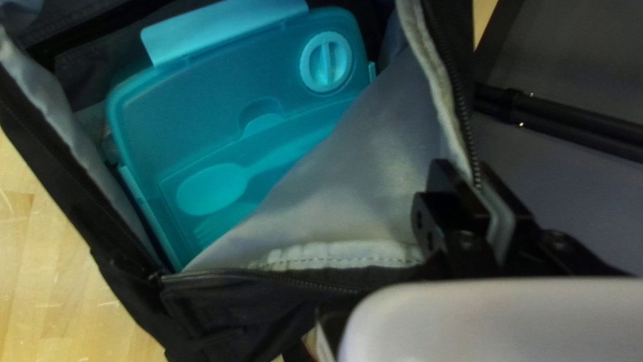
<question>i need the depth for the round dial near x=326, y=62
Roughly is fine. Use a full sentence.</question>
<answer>Along the camera's viewing axis, the round dial near x=326, y=62 is 31 centimeters out.</answer>
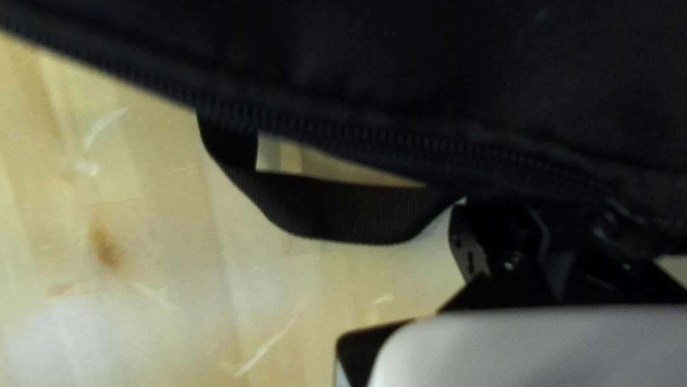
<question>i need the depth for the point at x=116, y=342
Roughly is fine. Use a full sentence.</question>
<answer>Along the camera's viewing axis, the point at x=116, y=342 is 24 centimeters out.</answer>
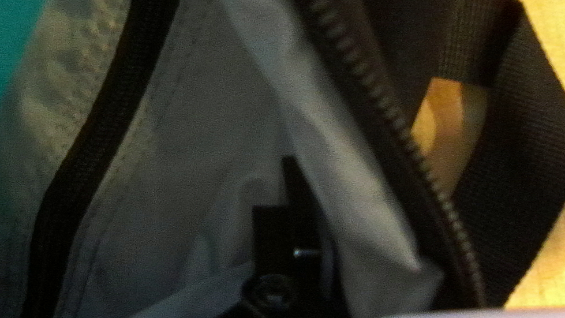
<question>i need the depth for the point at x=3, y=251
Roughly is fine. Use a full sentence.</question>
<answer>Along the camera's viewing axis, the point at x=3, y=251 is 20 centimeters out.</answer>
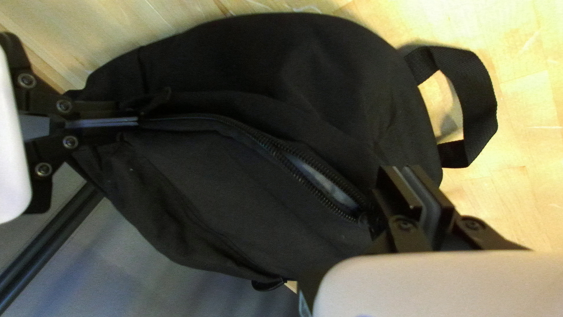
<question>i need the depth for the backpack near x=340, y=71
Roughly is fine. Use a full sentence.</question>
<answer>Along the camera's viewing axis, the backpack near x=340, y=71 is 21 centimeters out.</answer>
